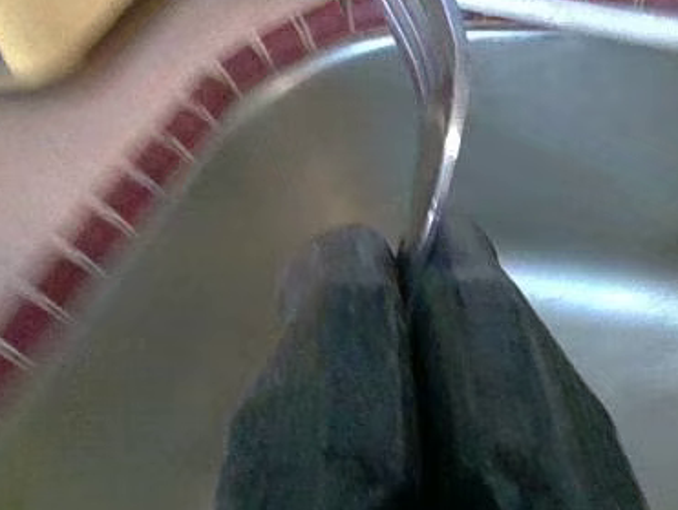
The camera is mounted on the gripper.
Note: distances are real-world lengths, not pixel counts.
Distance (the spot at (116, 68), the spot at (505, 324)): 11.1 inches
the spot at (346, 148) distance from lens: 12.0 inches
farthest of the spot at (46, 75) and the spot at (505, 324): the spot at (46, 75)
straight-line distance the spot at (644, 344) to the spot at (46, 75): 10.9 inches
the spot at (499, 355) distance to camera: 2.6 inches
